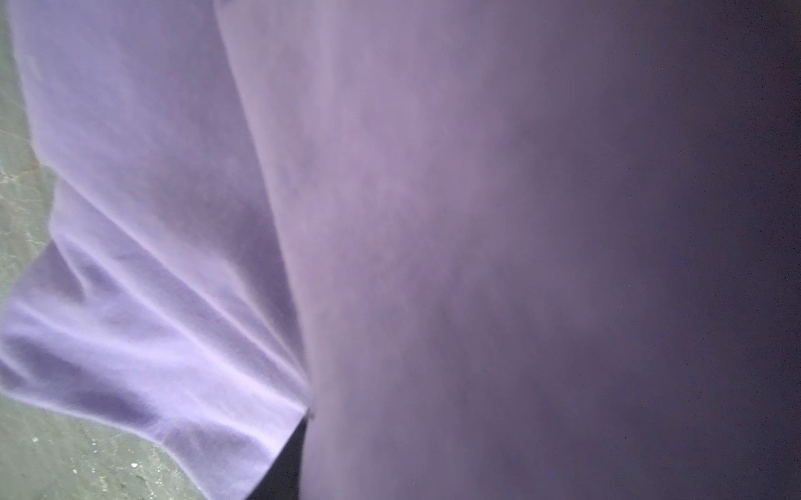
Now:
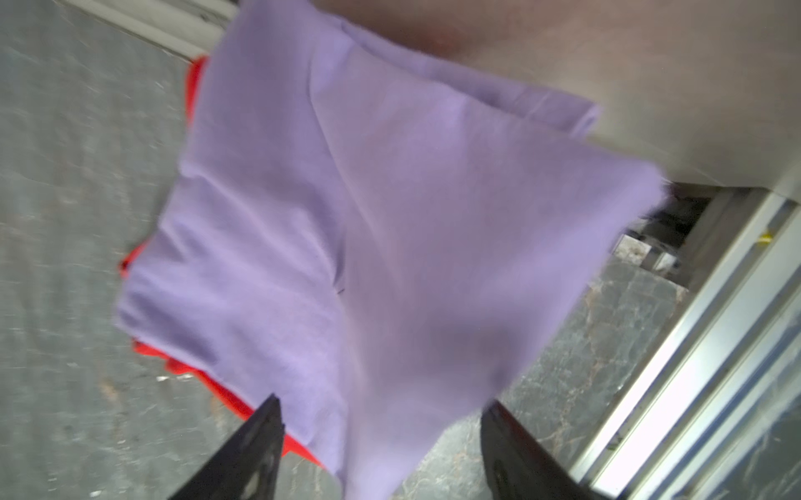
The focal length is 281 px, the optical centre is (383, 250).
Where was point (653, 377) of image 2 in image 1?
out of view
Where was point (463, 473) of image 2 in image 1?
out of view
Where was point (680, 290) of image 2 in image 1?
out of view
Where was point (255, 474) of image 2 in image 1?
on the gripper
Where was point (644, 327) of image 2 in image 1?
out of view
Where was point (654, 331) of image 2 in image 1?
out of view
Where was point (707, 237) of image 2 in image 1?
out of view
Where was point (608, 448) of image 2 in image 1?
out of view
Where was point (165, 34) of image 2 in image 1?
out of view
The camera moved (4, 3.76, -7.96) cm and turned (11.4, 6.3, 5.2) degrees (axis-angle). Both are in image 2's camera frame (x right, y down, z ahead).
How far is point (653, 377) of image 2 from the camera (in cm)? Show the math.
Same point in image 1: out of view, so can't triangulate
Estimated depth ~ 19.3 cm
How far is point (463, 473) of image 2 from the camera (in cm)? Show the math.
Same point in image 1: out of view, so can't triangulate
Estimated depth ~ 22.5 cm
